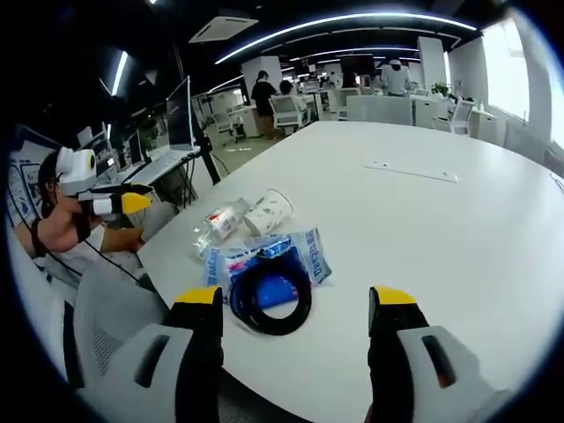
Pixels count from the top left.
Query: between the point at x=155, y=298 and the point at x=254, y=313 which is further from camera
a: the point at x=254, y=313
b: the point at x=155, y=298
Result: b: the point at x=155, y=298
Query: How far from the camera would you say the point at x=251, y=300 is?
a: 23.0 centimetres
b: 13.0 centimetres
Result: a: 23.0 centimetres
Query: Is the point at x=353, y=79 farther from the camera than the point at x=152, y=278, or is it the other way around?
a: the point at x=152, y=278
b: the point at x=353, y=79
Result: b: the point at x=353, y=79
Query: camera to the point at x=359, y=273 distance pls
a: 57.5 centimetres
b: 16.6 centimetres
c: 25.1 centimetres
d: 38.0 centimetres
Result: c: 25.1 centimetres
Query: How far does the camera sit from the point at x=373, y=302?
a: 15.1 centimetres
b: 5.0 centimetres
c: 2.9 centimetres
d: 8.7 centimetres
Result: d: 8.7 centimetres
Query: Find the distance between the point at x=359, y=273 and the point at x=353, y=79.
a: 306.4 centimetres
b: 770.2 centimetres
c: 485.8 centimetres
Result: a: 306.4 centimetres
Query: What is the direct line distance between the point at x=155, y=298 and the point at x=152, y=278?
a: 3.2 centimetres
b: 5.4 centimetres
c: 1.9 centimetres
d: 1.2 centimetres
Result: b: 5.4 centimetres
